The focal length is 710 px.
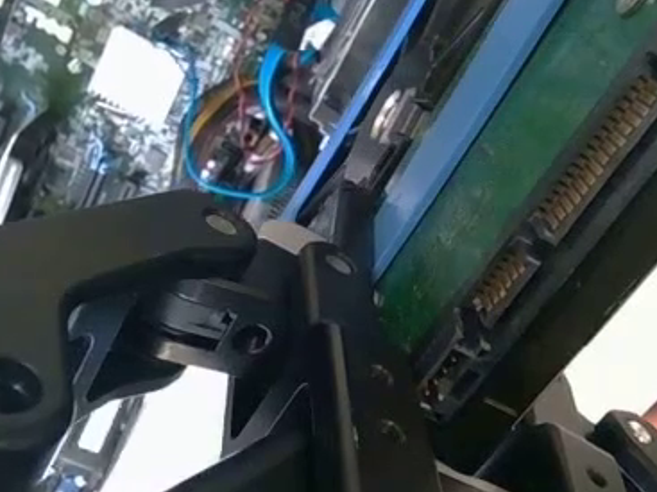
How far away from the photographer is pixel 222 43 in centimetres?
41.0

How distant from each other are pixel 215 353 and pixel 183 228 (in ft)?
0.063

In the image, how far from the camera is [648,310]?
0.499 metres

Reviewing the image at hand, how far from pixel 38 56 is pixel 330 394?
395mm

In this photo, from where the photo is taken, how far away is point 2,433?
0.065m

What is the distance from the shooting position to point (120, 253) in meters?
0.093

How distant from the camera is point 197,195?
114mm

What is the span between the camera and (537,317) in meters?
0.100

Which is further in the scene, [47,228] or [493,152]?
[493,152]

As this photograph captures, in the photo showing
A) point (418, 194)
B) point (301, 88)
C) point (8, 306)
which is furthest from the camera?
point (301, 88)

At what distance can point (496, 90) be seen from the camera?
0.119 m

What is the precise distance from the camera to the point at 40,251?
8.7cm

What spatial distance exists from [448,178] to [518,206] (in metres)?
0.024

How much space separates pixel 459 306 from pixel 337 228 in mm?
38

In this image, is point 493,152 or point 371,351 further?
point 493,152

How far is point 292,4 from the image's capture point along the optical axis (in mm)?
217

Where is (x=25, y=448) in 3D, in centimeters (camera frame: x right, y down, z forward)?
(-2.7, 1.8, 6.5)

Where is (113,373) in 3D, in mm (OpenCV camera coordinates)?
(-30, 18, 102)

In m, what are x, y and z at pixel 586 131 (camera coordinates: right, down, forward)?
(0.035, -0.016, 0.095)

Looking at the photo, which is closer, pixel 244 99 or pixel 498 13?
pixel 498 13

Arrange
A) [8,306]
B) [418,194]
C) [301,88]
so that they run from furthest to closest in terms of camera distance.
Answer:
[301,88] > [418,194] > [8,306]

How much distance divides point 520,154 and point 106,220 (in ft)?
0.200
